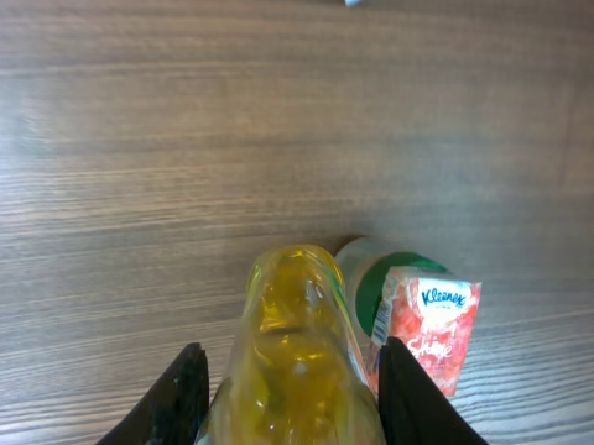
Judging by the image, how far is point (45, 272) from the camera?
275mm

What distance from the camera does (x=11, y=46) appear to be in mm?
252

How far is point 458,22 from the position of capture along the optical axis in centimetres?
32.5

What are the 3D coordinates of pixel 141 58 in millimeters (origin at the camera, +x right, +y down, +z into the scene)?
(-106, -112, 271)

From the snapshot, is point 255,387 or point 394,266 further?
point 394,266

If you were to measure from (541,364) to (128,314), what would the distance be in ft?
1.291

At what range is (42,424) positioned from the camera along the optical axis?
0.290m

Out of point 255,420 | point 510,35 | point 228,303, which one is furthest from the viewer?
point 510,35

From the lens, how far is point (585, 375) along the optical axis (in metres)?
0.421

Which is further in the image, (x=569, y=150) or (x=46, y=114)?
(x=569, y=150)

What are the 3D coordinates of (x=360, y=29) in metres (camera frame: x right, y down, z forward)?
(0.049, -0.148, 0.306)

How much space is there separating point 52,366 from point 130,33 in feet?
0.788

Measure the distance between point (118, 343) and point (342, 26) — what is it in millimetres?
290

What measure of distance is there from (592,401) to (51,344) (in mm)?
525

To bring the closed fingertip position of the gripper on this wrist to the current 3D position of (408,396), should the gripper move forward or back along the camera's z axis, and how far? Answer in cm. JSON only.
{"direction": "back", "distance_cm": 2.7}

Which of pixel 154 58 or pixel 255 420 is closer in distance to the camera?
pixel 255 420

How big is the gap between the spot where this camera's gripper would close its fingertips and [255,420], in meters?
0.015

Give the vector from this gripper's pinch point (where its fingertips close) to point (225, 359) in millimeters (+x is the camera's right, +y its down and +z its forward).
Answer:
(-55, 74, 222)

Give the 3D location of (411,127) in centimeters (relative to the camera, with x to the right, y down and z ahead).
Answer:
(9.3, -7.7, 32.8)

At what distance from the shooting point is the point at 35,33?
0.833 ft

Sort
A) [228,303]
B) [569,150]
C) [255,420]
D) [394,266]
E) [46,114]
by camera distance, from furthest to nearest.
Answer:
[569,150] > [228,303] > [46,114] > [394,266] > [255,420]

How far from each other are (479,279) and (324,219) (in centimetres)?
16.2

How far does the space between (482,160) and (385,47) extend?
129mm

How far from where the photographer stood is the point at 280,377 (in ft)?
0.314

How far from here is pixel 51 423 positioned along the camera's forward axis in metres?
0.291

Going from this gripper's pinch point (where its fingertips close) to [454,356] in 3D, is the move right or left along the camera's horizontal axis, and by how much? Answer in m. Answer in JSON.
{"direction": "right", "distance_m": 0.095}

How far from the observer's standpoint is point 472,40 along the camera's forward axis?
1.085ft
